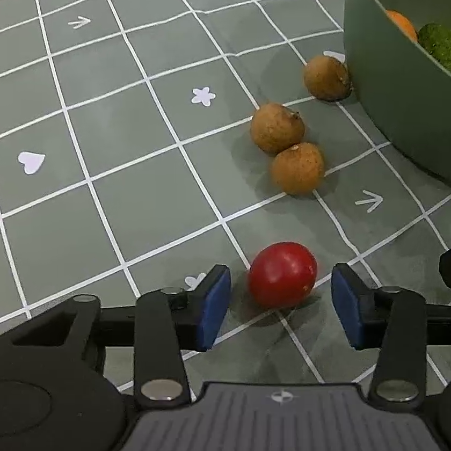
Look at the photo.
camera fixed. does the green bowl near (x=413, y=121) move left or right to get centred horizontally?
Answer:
left
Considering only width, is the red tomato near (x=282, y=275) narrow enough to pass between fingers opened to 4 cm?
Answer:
yes
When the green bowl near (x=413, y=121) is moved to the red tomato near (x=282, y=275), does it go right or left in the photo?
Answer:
left
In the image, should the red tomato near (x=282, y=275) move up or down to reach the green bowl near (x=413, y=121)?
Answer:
up
